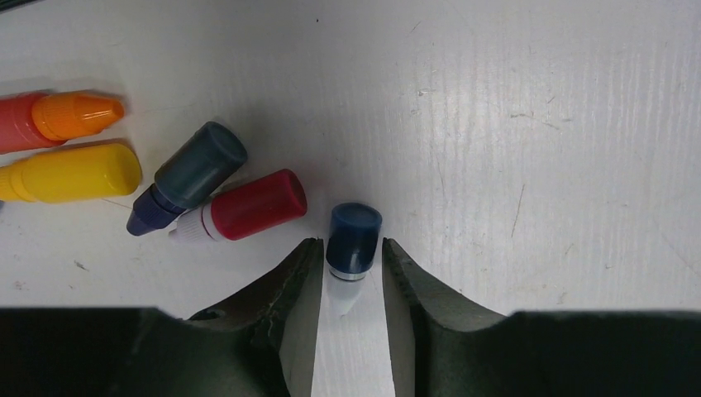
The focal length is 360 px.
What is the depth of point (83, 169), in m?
0.134
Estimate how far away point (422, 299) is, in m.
0.082
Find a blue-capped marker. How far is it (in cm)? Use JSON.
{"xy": [356, 218], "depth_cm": 13.9}
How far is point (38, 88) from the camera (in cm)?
14.3
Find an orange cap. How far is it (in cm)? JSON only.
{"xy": [71, 115], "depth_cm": 12.9}
